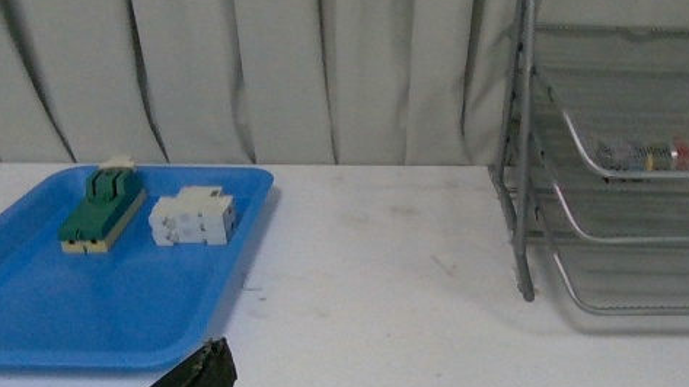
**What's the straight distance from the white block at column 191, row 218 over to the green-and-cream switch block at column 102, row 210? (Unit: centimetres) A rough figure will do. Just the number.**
10

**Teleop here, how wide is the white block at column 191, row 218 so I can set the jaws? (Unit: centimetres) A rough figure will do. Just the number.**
8

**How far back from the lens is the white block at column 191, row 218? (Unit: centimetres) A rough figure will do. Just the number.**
59

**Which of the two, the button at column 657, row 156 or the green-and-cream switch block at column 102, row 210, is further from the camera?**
green-and-cream switch block

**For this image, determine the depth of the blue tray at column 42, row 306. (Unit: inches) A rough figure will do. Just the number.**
21

